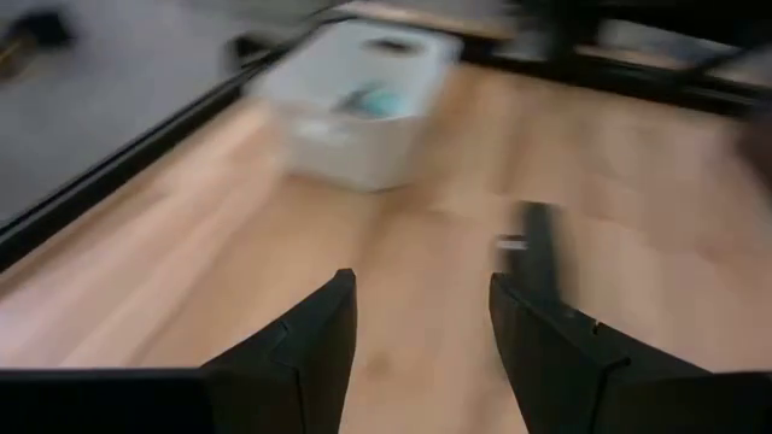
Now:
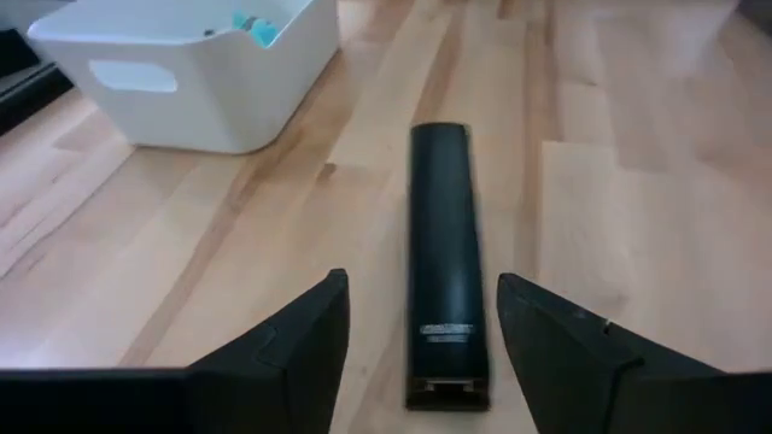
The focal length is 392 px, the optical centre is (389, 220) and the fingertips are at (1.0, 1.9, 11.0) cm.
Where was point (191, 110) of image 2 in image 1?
[350, 160]
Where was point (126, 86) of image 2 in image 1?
[308, 136]
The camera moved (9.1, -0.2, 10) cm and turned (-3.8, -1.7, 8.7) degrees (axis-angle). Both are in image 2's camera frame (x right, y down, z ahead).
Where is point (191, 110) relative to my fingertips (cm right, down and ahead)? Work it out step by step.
Match in image 1: (350, 160)
Lens distortion: small
With the camera's turn undone = (350, 160) rotated by (3.8, 1.7, -8.7) degrees = (351, 139)
Shift in x = 351 - 191 = 160 px
Pixels from centre = 351 - 389 = -38 px
Depth = (focal length × move right - pixels from centre × move ahead) / shift = (392 × 9.1 - (-38) × 10) / 160 = (3567.2 - (-380)) / 160 = 3947.2 / 160 = 24.7 cm
Right of the camera = (x - centre x) × depth / focal length = (191 - 389) × 24.7 / 392 = -12.5 cm
Down from the camera = (y - centre y) × depth / focal length = (110 - 220) × 24.7 / 392 = -6.9 cm
Offset = (right, down, depth) - fingertips = (-12.5, -6.9, 24.7) - (1.0, 1.9, 11.0) = (-13.5, -8.8, 13.7) cm
Between the fingers? no
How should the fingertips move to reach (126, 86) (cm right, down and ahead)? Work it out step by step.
Match in image 1: (308, 136)
Lens distortion: small
With the camera's turn undone = (308, 136) rotated by (3.8, 1.7, -8.7) degrees = (305, 122)
Shift in x = 305 - 126 = 179 px
Pixels from centre = 305 - 389 = -84 px
Depth = (focal length × move right - pixels from centre × move ahead) / shift = (392 × 9.1 - (-84) × 10) / 179 = (3567.2 - (-840)) / 179 = 4407.2 / 179 = 24.6 cm
Right of the camera ≈ -16.8 cm
Down from the camera ≈ -8.6 cm
Offset = (right, down, depth) - fingertips = (-16.8, -8.6, 24.6) - (1.0, 1.9, 11.0) = (-17.8, -10.5, 13.6) cm
Between the fingers? no
